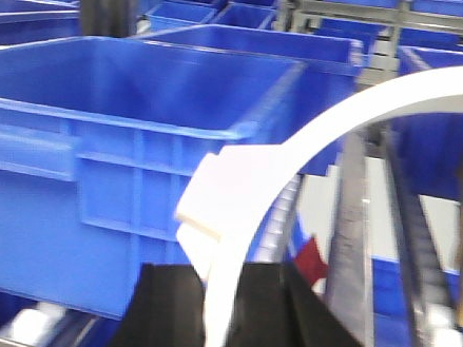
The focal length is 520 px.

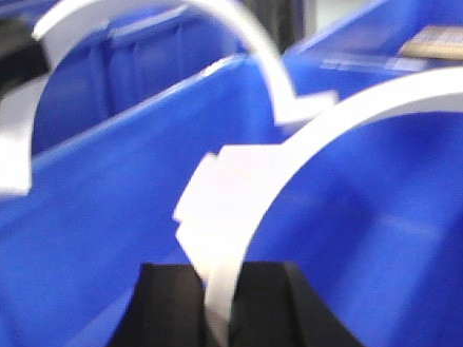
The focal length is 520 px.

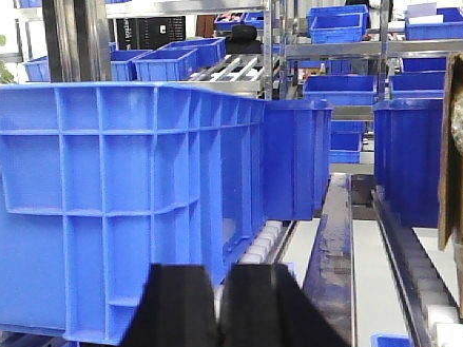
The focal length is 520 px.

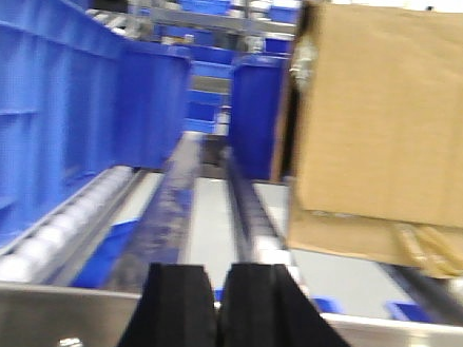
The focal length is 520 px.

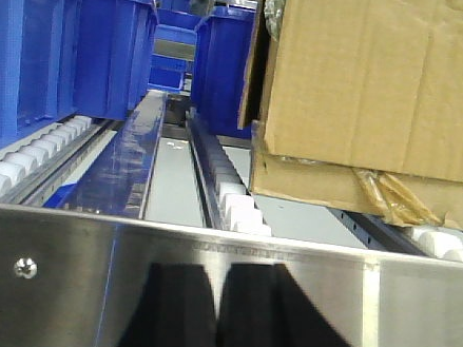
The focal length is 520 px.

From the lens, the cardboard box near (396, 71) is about 402 millimeters away.
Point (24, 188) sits 382 millimeters from the camera.
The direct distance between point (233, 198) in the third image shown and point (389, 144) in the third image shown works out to 300 millimeters.
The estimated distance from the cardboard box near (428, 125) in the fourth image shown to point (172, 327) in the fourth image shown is 360 millimeters.
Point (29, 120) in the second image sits 283 millimeters from the camera.
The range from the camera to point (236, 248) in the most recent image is 240 millimeters.
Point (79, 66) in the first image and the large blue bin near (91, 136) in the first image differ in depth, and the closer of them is the large blue bin near (91, 136) in the first image.
